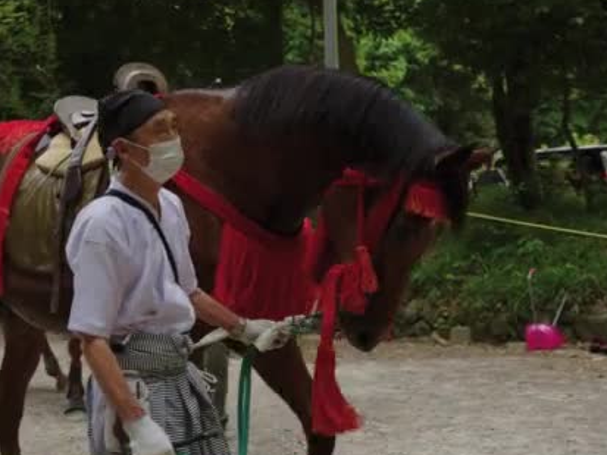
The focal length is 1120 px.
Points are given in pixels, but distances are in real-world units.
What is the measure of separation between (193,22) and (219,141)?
9840 millimetres

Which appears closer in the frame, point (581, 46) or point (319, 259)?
point (319, 259)

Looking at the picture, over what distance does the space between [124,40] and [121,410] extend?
38.2 ft

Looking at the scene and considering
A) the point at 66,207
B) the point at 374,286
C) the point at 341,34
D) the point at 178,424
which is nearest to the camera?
the point at 178,424

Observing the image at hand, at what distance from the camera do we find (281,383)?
13.5 ft

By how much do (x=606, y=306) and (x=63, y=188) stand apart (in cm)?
709

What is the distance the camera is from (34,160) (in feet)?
16.0

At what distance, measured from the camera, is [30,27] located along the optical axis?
12143 mm

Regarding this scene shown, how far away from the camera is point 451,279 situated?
11.5 metres

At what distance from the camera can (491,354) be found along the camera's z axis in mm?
10353

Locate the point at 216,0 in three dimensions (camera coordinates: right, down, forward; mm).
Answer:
(-1070, -2800, 13866)

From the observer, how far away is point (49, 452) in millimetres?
6411

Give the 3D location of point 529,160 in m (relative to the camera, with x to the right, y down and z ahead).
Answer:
(2.65, -0.78, 13.21)

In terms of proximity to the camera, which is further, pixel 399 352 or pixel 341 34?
pixel 341 34

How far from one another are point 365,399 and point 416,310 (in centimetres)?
349

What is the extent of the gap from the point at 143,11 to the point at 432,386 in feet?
22.5

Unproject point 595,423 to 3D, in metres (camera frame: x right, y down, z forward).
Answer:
(1.81, 1.22, 6.97)

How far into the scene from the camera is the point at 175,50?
1390cm

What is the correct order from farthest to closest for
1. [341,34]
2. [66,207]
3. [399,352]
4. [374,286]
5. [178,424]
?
[341,34], [399,352], [66,207], [374,286], [178,424]

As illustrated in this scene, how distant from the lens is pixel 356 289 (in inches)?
147

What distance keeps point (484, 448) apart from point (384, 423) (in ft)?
3.24

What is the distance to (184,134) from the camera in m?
4.26

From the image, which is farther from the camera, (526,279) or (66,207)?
(526,279)
